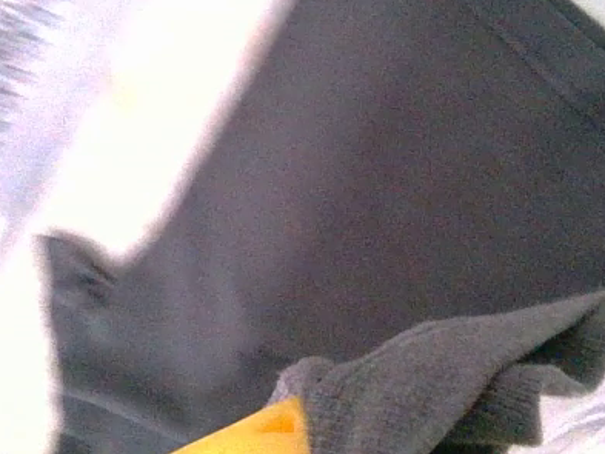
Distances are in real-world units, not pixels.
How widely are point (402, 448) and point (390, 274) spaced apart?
23.5cm

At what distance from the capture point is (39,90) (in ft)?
1.579

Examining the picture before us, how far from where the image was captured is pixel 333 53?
31.1 cm

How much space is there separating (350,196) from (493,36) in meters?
0.108

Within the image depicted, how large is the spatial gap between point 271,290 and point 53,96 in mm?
263

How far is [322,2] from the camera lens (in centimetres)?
31.1

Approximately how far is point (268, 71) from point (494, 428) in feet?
0.971

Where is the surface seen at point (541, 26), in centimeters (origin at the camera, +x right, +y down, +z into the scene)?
(9.7, -8.1, 23.6)

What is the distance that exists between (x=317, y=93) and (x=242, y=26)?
0.233 feet

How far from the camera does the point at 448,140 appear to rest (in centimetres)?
27.3

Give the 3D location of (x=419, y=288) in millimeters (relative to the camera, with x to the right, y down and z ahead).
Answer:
(57, 30, 296)

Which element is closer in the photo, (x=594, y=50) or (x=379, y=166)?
(x=594, y=50)

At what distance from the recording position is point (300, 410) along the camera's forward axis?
0.086 metres

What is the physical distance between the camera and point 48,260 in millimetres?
566

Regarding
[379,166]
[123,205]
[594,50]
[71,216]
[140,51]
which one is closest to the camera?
[594,50]

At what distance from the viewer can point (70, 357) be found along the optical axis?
1.834 ft

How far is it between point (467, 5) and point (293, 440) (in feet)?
0.754

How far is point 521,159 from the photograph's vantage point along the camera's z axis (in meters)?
0.251

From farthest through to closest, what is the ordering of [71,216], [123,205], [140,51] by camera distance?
[71,216]
[123,205]
[140,51]

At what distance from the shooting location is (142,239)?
0.457 metres

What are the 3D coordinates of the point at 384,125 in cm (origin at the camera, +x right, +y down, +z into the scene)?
(4.0, -5.0, 29.6)

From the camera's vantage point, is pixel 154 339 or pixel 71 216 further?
pixel 71 216
